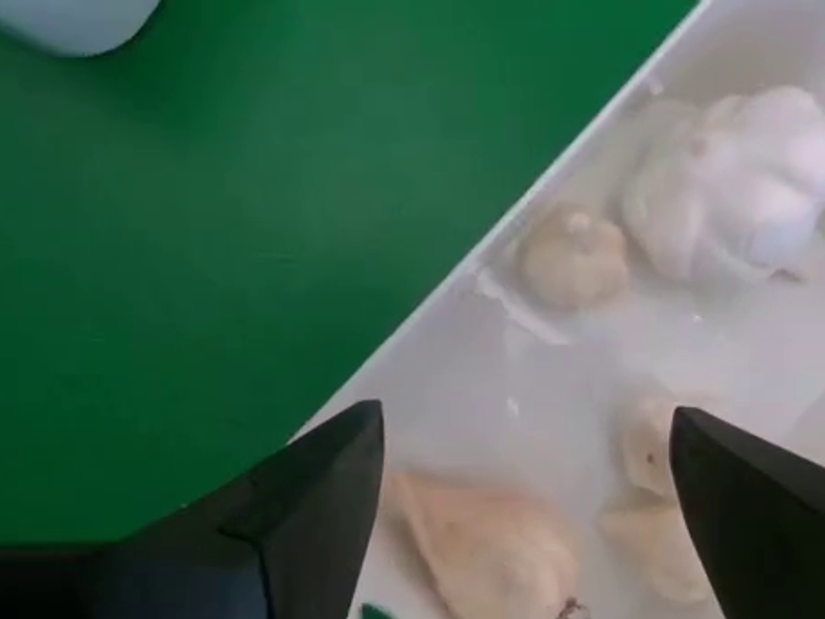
how much do we shift the wrist sideways to center the fingers on the white garlic bulb at <646, 530>
(A) 5 centimeters right
(B) 5 centimeters left
(A) 5 centimeters right
How far forward along the tool axis does the white garlic bulb at <646, 530> sit relative to the gripper's fingertips?
(A) 3 centimeters
(B) 1 centimeter
(C) 2 centimeters
(D) 7 centimeters
(D) 7 centimeters
Seen from my wrist camera, is the white garlic bulb at <646, 530> above or below my line, and how far?
(A) 8 centimeters down
(B) 8 centimeters up
(A) 8 centimeters down
